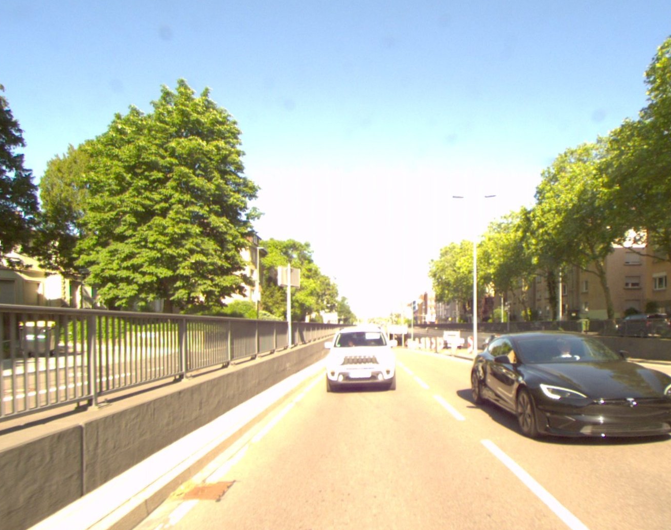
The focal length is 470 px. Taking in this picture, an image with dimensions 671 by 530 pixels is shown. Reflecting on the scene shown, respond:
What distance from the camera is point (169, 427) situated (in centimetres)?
574

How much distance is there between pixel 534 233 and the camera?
4591 centimetres

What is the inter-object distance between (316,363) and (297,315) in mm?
58375

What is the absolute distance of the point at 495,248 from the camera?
5815 centimetres

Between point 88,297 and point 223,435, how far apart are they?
139ft

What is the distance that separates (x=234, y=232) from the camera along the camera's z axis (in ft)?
93.5

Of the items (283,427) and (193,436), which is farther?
(283,427)

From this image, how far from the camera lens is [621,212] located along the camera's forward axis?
26.7 meters

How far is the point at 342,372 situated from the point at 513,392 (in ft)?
17.3

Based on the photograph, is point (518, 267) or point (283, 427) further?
point (518, 267)

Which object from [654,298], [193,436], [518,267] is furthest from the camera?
[518,267]

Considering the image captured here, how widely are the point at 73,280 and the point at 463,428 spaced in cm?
3479

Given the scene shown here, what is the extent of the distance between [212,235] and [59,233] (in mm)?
12672

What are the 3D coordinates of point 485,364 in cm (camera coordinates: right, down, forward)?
(270, 177, 799)

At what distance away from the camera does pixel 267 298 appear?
67620 millimetres

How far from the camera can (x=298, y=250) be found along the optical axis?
233ft

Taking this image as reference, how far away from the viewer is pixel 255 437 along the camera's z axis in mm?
7343

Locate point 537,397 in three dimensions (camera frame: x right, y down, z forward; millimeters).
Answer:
(2969, 1925, 6432)

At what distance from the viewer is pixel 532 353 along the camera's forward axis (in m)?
7.92

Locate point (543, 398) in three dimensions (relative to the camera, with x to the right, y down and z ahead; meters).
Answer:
(3.01, 1.92, 6.32)

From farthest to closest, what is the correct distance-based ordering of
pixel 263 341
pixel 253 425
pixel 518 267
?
pixel 518 267
pixel 263 341
pixel 253 425

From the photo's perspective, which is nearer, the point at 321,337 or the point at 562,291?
the point at 321,337

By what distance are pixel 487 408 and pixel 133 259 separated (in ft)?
84.6
